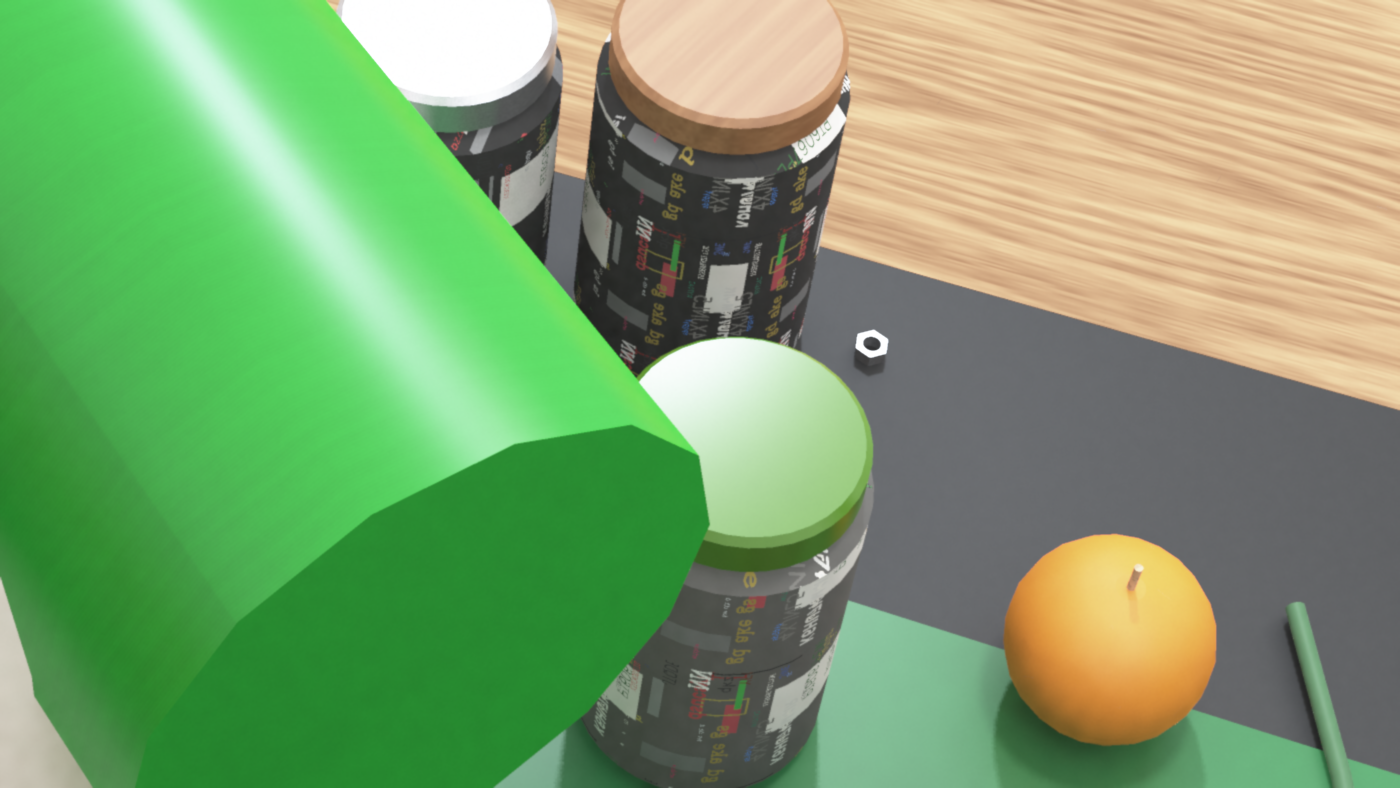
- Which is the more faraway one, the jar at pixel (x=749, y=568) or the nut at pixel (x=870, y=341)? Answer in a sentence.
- For the jar at pixel (x=749, y=568) versus the nut at pixel (x=870, y=341), the deeper object is the nut.
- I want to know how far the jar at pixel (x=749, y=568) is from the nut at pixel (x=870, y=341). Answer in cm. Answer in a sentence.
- The vector from the jar at pixel (x=749, y=568) to the nut at pixel (x=870, y=341) has a length of 21.2 centimeters.
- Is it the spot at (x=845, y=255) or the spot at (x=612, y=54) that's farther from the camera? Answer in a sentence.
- Of the pair the spot at (x=845, y=255) and the spot at (x=612, y=54), the one farther out is the spot at (x=845, y=255).
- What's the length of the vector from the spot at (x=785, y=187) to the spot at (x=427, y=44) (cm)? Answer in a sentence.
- The vector from the spot at (x=785, y=187) to the spot at (x=427, y=44) has a length of 11.0 centimeters.
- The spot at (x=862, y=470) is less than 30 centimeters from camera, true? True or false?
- false
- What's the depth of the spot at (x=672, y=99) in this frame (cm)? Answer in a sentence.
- The estimated depth of the spot at (x=672, y=99) from the camera is 81.3 centimeters.
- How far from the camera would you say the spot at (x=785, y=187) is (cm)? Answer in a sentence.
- Judging by eye, the spot at (x=785, y=187) is 83.5 centimeters from the camera.
